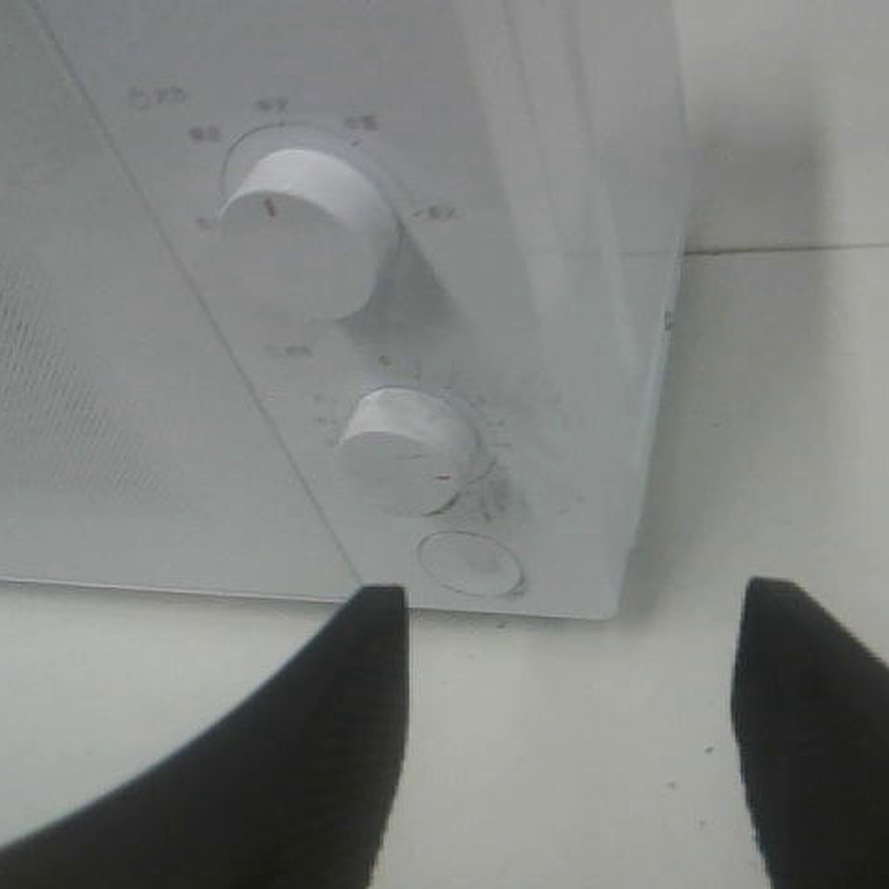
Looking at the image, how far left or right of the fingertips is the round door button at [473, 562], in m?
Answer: 0.029m to the left.
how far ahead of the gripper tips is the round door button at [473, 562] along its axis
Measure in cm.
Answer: 17.0cm.
